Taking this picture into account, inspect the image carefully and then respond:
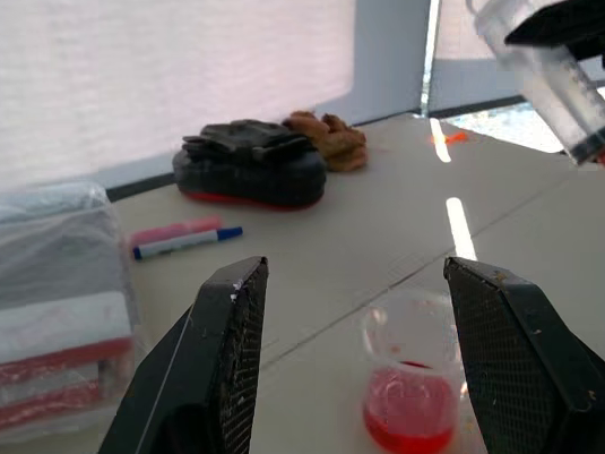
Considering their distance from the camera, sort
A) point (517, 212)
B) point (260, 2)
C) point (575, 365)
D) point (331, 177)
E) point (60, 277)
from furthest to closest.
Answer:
point (260, 2) > point (331, 177) > point (517, 212) > point (60, 277) > point (575, 365)

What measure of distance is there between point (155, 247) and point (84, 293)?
159mm

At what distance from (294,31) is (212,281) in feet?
3.135

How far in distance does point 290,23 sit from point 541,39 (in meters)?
0.721

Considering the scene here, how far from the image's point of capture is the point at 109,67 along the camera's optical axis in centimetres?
76.0

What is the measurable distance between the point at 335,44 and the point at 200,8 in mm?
329

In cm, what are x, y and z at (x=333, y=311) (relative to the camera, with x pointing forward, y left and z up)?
(43.1, -2.9, -8.2)

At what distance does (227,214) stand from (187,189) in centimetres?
8.1

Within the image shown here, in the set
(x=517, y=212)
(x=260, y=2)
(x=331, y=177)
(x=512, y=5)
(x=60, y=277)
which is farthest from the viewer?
(x=260, y=2)

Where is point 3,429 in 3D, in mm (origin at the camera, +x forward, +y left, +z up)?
(315, 210, -143)

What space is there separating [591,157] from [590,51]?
0.079 m

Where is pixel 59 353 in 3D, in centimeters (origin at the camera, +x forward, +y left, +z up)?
(31.8, 17.2, -9.0)

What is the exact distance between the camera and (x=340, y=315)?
42.7cm

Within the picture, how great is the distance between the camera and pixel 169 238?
1.754ft

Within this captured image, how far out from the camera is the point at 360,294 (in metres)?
0.453

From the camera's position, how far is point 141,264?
0.514m

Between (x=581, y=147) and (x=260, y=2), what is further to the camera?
(x=260, y=2)

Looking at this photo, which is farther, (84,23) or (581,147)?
(84,23)

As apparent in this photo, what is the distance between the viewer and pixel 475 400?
88 mm

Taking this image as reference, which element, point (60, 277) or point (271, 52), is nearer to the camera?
point (60, 277)

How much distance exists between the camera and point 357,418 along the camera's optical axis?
32.6 cm

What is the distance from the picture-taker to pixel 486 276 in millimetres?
81

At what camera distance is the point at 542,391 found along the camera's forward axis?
61mm
